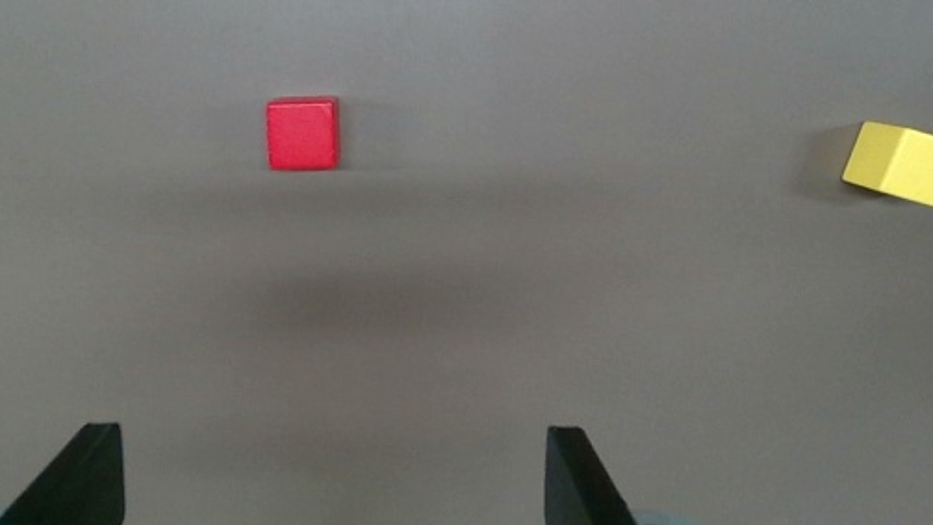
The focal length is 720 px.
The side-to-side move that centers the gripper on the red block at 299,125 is five centimetres left.
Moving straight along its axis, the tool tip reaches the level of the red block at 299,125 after thirty-seven centimetres.
